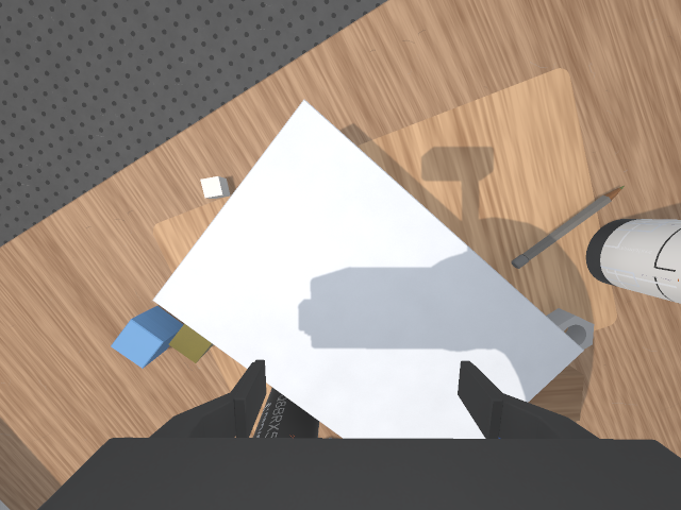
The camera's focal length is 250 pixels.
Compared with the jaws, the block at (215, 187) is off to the left.
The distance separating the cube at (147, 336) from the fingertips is 22.5 cm.
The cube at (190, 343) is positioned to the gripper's left.
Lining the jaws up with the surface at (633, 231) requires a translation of 25.5 cm to the right and 6.4 cm up.
